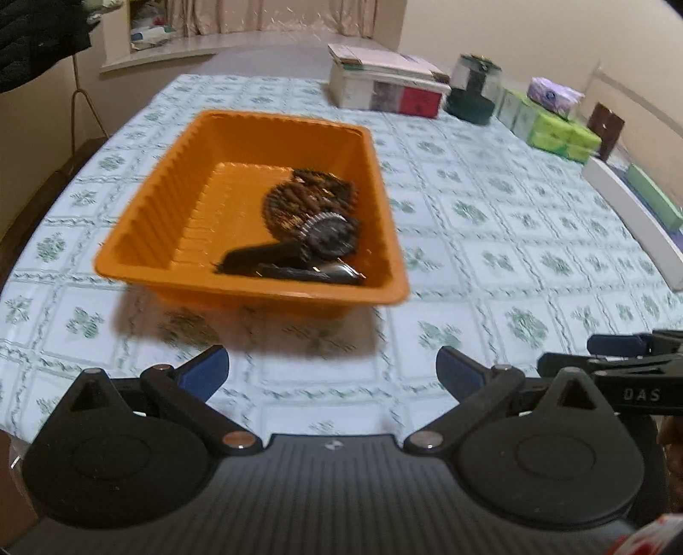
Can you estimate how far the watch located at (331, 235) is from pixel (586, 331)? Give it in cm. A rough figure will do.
30 cm.

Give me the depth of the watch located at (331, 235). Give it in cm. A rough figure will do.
25 cm.

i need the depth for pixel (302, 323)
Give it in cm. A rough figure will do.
24 cm.

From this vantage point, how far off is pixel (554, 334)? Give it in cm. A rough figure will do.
26 cm.

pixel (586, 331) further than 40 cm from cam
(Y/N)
N.

